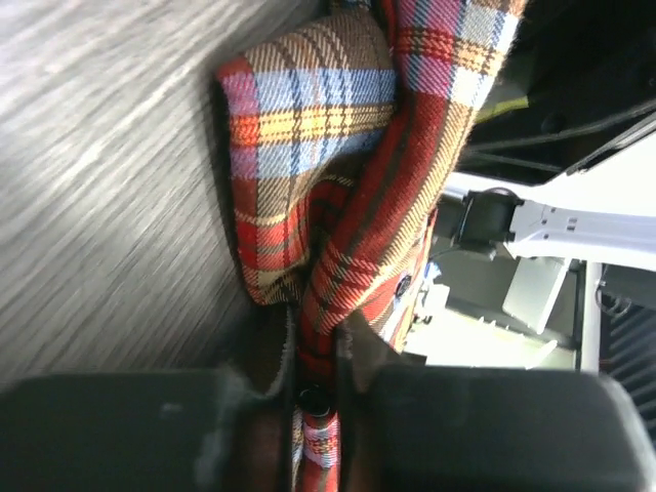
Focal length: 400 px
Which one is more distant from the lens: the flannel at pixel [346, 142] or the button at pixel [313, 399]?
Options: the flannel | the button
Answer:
the button
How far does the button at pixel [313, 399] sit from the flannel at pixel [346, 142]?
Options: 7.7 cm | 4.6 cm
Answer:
7.7 cm
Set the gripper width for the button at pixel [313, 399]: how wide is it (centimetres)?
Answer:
1.1 cm
